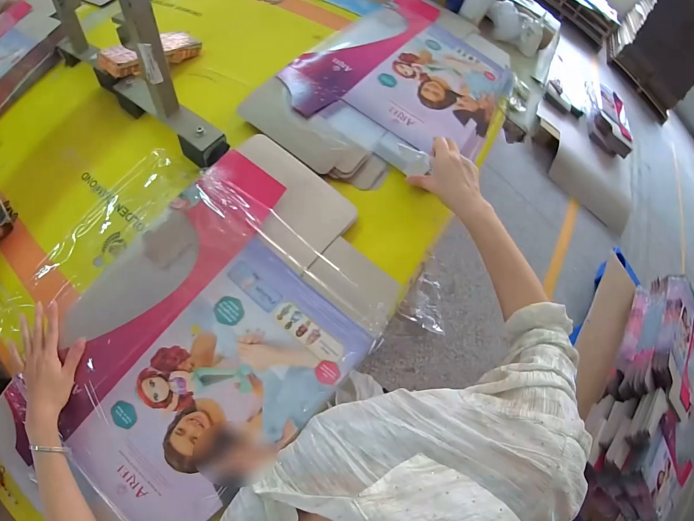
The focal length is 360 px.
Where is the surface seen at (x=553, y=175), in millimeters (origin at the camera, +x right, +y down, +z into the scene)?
(1122, -438, 1640)

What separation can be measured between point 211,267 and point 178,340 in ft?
0.323

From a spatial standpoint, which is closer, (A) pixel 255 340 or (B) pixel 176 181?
(A) pixel 255 340

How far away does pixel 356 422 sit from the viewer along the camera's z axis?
0.316m

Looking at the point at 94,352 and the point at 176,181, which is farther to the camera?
the point at 176,181

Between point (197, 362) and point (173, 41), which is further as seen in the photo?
point (173, 41)

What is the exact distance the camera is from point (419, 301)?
132.8cm

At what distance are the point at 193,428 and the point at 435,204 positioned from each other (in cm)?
48.9

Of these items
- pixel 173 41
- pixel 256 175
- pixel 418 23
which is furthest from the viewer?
pixel 418 23

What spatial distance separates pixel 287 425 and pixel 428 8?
3.077 ft

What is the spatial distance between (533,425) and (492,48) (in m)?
0.836

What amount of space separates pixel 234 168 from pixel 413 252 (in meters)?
0.285

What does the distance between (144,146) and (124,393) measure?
1.348 ft

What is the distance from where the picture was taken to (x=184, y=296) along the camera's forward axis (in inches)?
15.64

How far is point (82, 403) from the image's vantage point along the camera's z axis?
0.327 meters

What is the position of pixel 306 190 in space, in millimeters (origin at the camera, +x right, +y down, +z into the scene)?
(-54, -96, 481)

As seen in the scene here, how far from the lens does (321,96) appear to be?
56.9 cm

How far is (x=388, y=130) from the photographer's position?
0.566 meters

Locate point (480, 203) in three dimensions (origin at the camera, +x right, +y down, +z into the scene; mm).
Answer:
(180, -74, 450)

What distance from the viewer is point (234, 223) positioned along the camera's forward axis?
1.425 ft

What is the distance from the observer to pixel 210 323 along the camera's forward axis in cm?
39.7

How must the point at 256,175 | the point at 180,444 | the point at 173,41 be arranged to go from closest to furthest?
the point at 180,444
the point at 256,175
the point at 173,41

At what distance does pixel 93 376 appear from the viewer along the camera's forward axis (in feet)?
1.112
